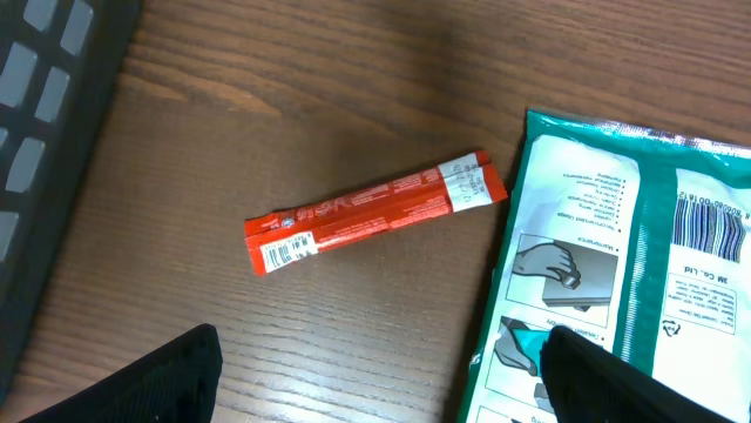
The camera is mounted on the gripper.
Q: You're trying to reach the barcode at column 708, row 229. Move left or right?
A: For the barcode at column 708, row 229, it's right.
Q: Please report the distance between the fingertips and the red stick packet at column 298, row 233. (in millimetres)
A: About 139 millimeters straight-line.
Q: Would moving the gripper 250 millimeters in its pointing direction leave it still before the barcode at column 708, row 229? (Y/N)
A: N
